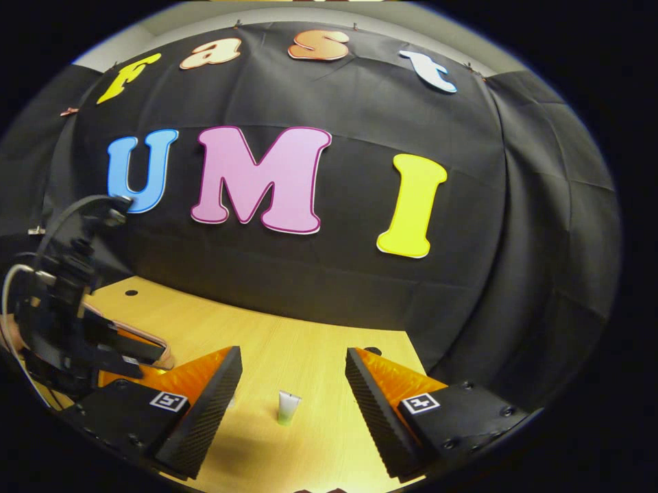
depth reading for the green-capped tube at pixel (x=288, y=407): 26 cm.
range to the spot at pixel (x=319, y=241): 58 cm.
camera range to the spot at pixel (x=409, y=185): 55 cm.
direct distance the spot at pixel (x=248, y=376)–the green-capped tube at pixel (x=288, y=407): 17 cm.
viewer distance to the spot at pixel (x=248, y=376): 38 cm.
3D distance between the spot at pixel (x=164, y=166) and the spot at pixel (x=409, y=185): 73 cm.
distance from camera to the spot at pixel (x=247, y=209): 55 cm.
